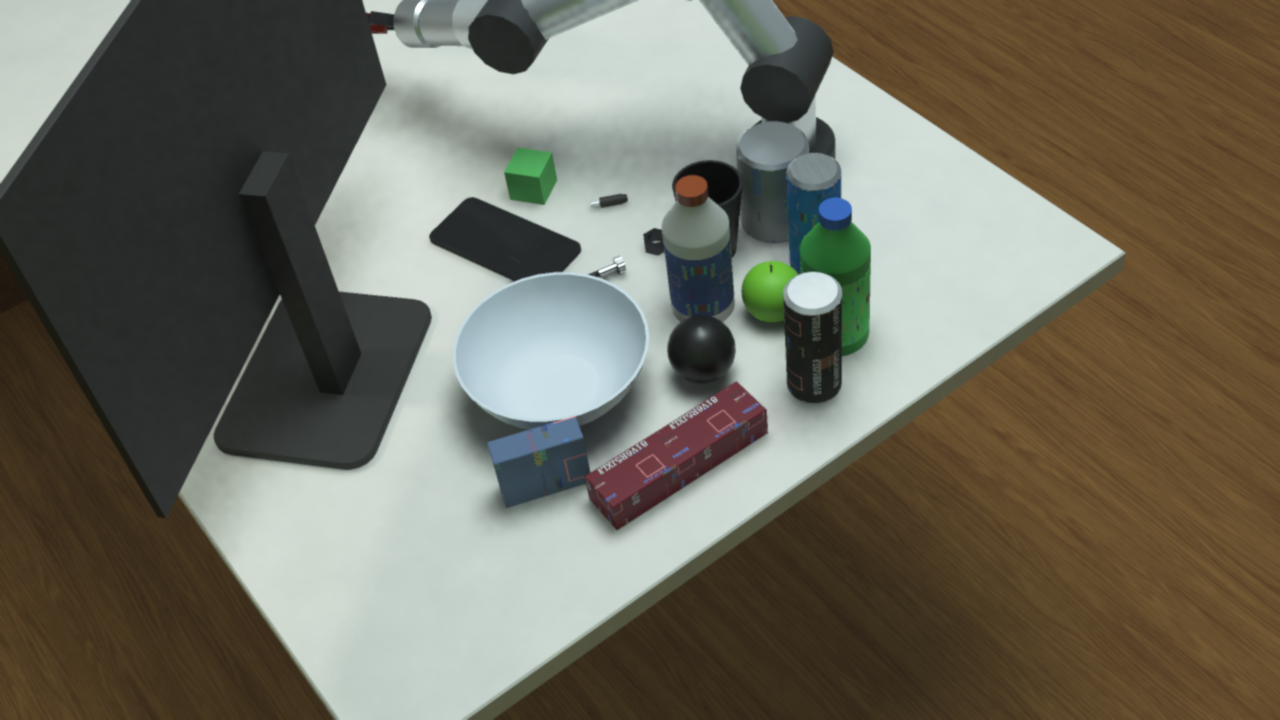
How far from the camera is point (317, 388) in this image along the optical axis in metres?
1.510

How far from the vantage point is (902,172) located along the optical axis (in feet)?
5.395

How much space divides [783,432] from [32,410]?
5.235ft

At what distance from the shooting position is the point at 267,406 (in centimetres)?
150.1

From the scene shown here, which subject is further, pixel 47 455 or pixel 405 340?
pixel 47 455

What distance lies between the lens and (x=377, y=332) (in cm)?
155.2

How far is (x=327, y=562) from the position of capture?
54.44 inches

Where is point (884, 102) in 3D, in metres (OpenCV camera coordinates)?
(0.279, -0.294, 1.723)

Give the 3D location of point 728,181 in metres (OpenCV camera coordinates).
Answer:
(0.091, -0.184, 1.553)

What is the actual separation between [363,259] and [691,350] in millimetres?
419

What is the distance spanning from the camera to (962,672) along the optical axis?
2046 mm

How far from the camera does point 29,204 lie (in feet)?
3.362

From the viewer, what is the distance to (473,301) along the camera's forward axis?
158.1 cm

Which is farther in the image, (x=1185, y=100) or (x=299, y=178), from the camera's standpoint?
(x=1185, y=100)

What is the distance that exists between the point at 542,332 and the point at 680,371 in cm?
16.0

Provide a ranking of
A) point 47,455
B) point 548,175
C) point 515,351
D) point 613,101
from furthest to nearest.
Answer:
point 47,455 → point 613,101 → point 548,175 → point 515,351

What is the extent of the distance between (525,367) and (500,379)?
31mm
